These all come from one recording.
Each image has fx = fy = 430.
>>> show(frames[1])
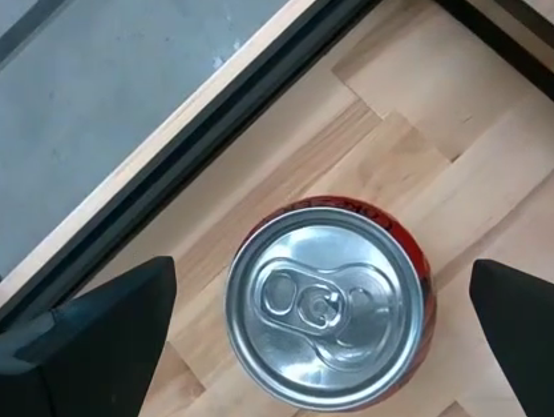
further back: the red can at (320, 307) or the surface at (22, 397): The red can at (320, 307)
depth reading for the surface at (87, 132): 127.3 centimeters
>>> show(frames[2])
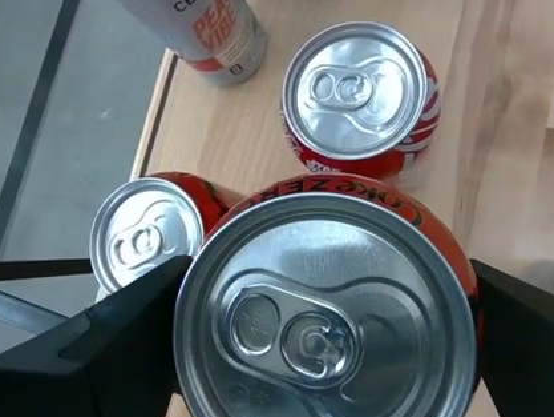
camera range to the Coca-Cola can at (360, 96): 15.9 centimeters
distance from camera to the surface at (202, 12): 22.8 centimeters
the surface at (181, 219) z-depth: 17.5 centimeters
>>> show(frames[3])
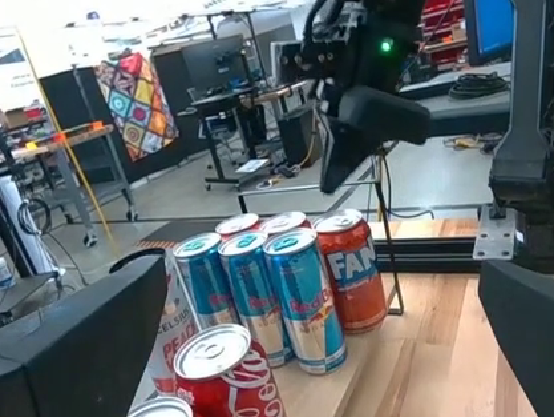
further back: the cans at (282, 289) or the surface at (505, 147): The surface at (505, 147)
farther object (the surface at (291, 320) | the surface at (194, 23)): The surface at (194, 23)
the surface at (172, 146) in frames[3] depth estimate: 573.9 centimeters
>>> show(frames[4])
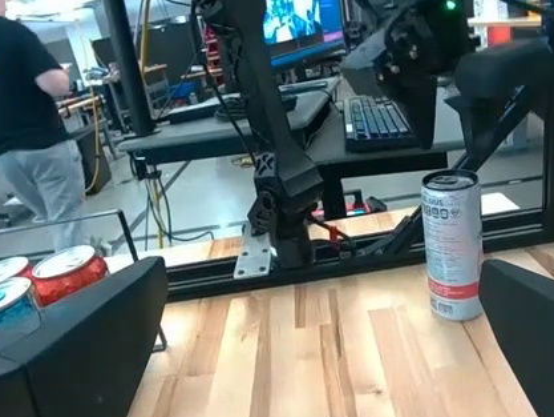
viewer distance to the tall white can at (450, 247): 42.9 centimeters
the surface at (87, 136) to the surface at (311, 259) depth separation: 366.4 centimeters
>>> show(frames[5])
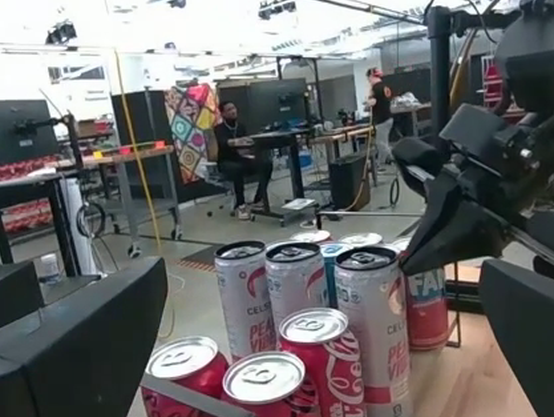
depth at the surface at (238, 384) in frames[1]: 24.3 centimeters
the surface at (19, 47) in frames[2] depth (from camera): 157.8 centimeters
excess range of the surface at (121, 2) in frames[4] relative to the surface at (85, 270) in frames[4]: 56.9 centimeters
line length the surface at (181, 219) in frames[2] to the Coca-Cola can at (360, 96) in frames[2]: 8.5 centimeters
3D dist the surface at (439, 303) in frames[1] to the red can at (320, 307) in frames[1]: 13.4 centimeters
